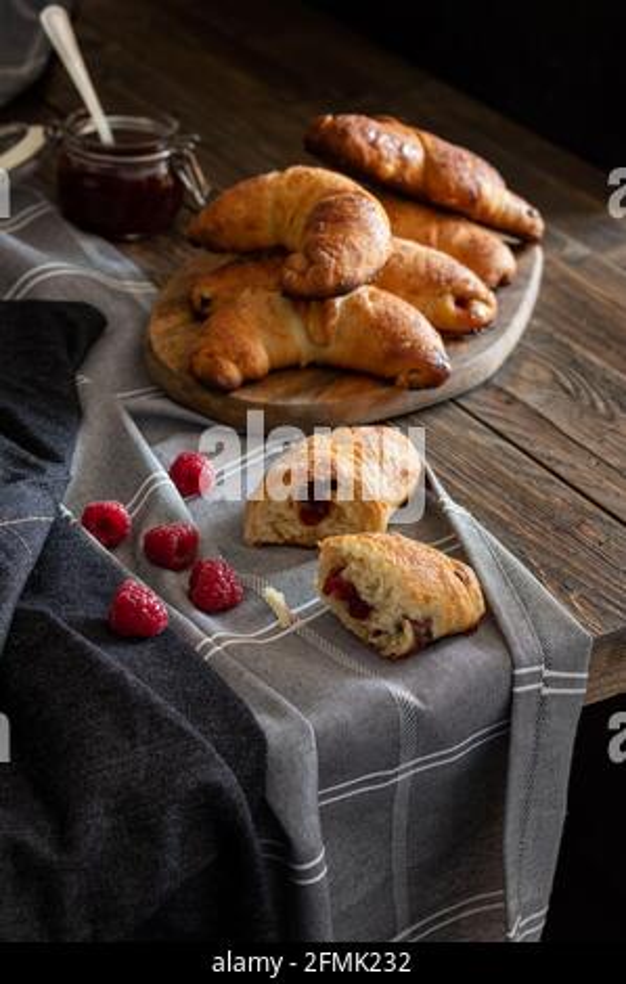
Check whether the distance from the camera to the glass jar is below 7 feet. Yes
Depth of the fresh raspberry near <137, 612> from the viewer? About 3.8 feet
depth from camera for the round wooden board About 4.3 feet
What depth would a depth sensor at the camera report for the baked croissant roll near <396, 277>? About 4.3 feet
